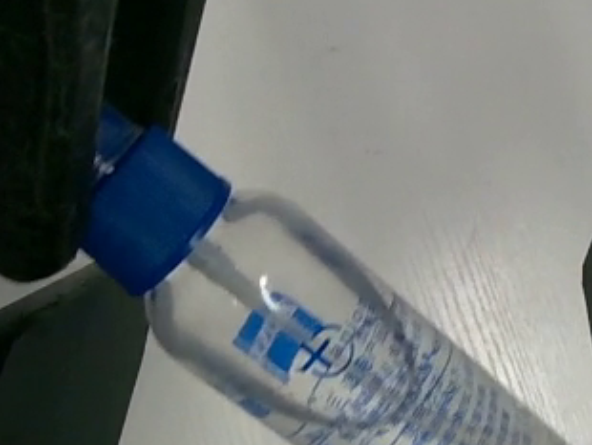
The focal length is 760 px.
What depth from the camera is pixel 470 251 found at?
1.120ft

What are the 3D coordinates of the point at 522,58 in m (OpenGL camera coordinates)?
(0.110, 0.080, -0.354)

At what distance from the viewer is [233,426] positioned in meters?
0.325

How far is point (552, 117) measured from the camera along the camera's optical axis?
352 millimetres

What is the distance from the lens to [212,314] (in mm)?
121

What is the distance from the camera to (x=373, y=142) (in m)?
0.343

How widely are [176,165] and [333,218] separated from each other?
0.718 feet

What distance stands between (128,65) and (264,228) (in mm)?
34

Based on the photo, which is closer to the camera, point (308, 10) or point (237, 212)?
point (237, 212)

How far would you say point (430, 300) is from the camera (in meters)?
0.337

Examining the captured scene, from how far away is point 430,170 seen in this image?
34.4cm

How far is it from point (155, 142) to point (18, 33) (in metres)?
0.035

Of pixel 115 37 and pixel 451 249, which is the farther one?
pixel 451 249

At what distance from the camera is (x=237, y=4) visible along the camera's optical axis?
1.126 ft

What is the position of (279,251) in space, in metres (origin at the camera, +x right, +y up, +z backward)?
(-0.002, -0.005, -0.125)

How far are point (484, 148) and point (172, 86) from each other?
0.247m

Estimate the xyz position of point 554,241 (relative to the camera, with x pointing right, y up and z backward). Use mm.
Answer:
(122, -9, -346)

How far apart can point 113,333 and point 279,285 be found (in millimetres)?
32

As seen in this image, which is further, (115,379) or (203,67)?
(203,67)

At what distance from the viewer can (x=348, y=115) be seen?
0.343 m

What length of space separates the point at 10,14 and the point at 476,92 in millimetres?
290
